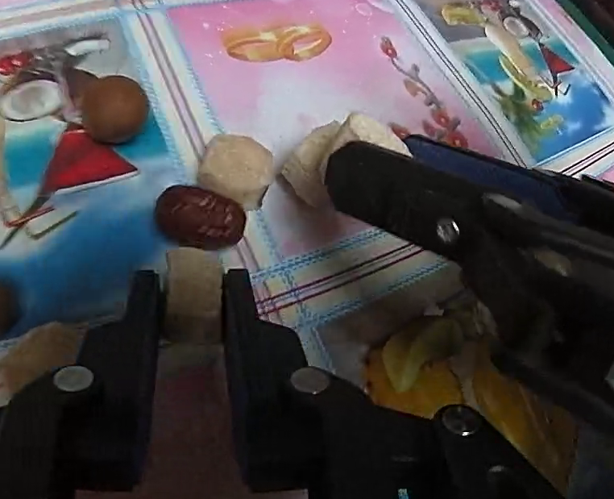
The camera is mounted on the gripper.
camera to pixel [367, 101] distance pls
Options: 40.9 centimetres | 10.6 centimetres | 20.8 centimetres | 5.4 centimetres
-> 20.8 centimetres
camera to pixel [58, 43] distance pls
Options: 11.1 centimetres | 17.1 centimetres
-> 17.1 centimetres
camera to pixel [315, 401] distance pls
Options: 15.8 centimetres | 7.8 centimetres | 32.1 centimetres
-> 7.8 centimetres
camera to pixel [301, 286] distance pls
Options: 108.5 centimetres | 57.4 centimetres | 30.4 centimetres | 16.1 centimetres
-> 16.1 centimetres
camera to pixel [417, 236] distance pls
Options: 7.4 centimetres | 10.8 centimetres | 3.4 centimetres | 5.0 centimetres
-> 10.8 centimetres
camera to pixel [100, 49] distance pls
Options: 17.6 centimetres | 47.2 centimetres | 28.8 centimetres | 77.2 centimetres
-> 17.6 centimetres
